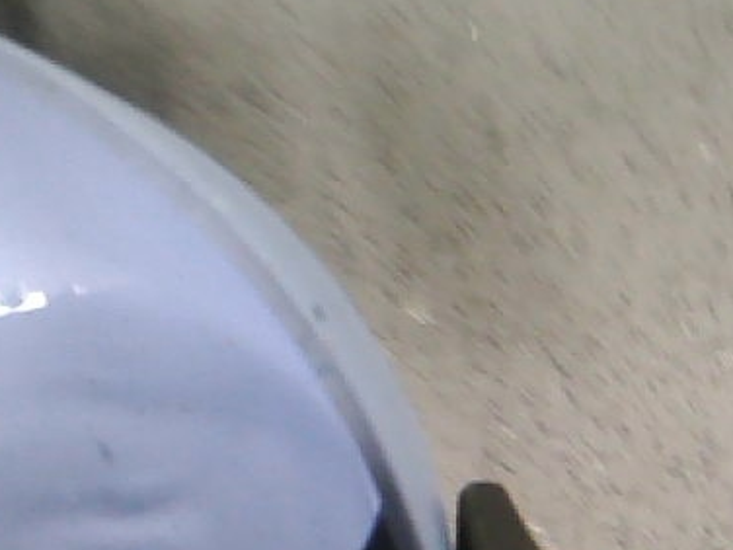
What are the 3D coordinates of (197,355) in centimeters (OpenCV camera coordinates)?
(-2.8, 1.3, 16.0)

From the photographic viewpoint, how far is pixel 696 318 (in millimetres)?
254

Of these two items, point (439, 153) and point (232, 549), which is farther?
point (439, 153)

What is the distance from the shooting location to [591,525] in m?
0.252

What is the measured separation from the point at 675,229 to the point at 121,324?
160 mm

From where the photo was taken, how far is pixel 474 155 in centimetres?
28.2

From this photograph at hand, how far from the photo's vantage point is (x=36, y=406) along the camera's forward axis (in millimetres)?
175

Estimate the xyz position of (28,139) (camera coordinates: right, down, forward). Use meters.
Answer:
(-0.053, -0.021, 0.158)

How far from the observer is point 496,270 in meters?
0.271

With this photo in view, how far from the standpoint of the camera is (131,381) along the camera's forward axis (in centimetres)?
16.8

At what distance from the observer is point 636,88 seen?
273 millimetres

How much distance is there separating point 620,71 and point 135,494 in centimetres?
18.4

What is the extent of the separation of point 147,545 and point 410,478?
4.7cm

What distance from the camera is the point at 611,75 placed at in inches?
10.86

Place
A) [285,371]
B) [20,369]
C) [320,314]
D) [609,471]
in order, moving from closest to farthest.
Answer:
1. [285,371]
2. [20,369]
3. [320,314]
4. [609,471]

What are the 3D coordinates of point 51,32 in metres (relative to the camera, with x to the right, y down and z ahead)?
(-0.108, -0.084, 0.346)

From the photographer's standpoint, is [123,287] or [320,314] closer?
[123,287]

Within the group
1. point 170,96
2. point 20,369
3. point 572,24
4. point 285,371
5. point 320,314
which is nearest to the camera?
point 285,371

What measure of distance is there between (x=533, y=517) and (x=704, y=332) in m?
0.069

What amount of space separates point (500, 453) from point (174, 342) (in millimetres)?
126

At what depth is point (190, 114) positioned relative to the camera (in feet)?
1.052

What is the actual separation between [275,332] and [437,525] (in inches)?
2.09
